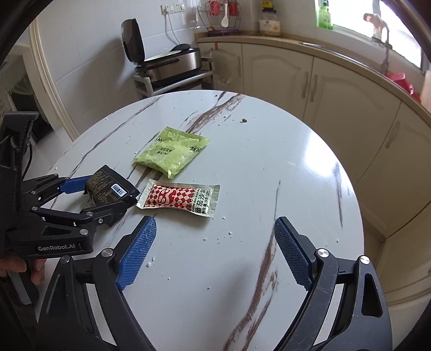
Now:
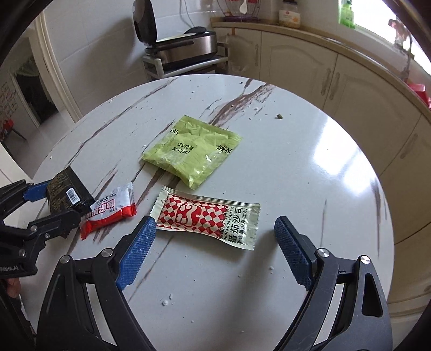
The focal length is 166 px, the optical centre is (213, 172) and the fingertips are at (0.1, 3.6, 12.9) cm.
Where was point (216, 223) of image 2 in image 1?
[186, 200]
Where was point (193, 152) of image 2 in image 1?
[171, 153]
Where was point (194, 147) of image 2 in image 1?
[172, 149]
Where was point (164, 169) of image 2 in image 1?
[151, 167]
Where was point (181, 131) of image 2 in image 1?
[163, 139]
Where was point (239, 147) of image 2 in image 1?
[207, 147]
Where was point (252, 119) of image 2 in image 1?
[220, 125]
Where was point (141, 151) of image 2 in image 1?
[134, 156]
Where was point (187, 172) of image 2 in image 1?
[166, 167]
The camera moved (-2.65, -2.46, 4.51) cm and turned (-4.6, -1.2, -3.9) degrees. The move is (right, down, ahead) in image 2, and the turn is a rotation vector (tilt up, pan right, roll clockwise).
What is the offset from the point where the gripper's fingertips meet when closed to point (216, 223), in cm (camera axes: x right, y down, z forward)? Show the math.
In image 1: (186, 200)
Lens distortion: small
Corrected for the turn = (186, 200) rotated by (4.6, 1.2, 3.9) degrees = (188, 185)
Shift in y = 185 - 223 = -38 px
Pixels from centre = 185 - 172 = 13 px
Depth = (focal length * move down - pixels from centre * move ahead) / shift = (166 * (-2.46) - 13 * 4.51) / (-38) = (-408.36 - 58.63) / (-38) = -466.99 / (-38) = 12.3 cm
Right of the camera = (x - centre x) * depth / focal length = (216 - 213) * 12.3 / 166 = 0.2 cm
Down from the camera = (y - centre y) * depth / focal length = (223 - 172) * 12.3 / 166 = 3.8 cm
From the fingertips = (right, down, depth) - fingertips = (0.2, 3.8, 12.3) - (0.1, 3.6, 12.9) = (0.1, 0.2, -0.6) cm
Between the fingers? yes
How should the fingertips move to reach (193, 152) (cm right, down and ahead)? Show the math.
In image 1: (171, 153)
Lens distortion: small
Corrected for the turn = (171, 153) rotated by (4.6, 1.2, 3.9) degrees = (176, 137)
Shift in x = 176 - 193 = -17 px
Pixels from centre = 176 - 213 = -37 px
Depth = (focal length * move right - pixels from centre * move ahead) / shift = (166 * (-2.65) - (-37) * 4.51) / (-17) = (-439.9 - (-166.87)) / (-17) = -273.03 / (-17) = 16.1 cm
Right of the camera = (x - centre x) * depth / focal length = (193 - 213) * 16.1 / 166 = -1.9 cm
Down from the camera = (y - centre y) * depth / focal length = (152 - 172) * 16.1 / 166 = -1.9 cm
From the fingertips = (right, down, depth) - fingertips = (-1.9, -1.9, 16.1) - (0.1, 3.6, 12.9) = (-2.0, -5.5, 3.2) cm
Between the fingers? no
